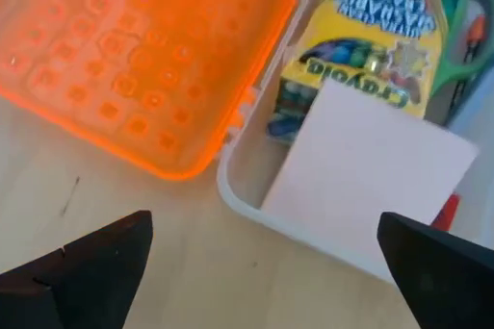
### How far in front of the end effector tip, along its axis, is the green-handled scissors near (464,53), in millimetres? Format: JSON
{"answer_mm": 119}

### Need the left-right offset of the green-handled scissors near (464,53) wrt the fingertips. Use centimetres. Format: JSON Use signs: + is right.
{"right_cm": 13.8}

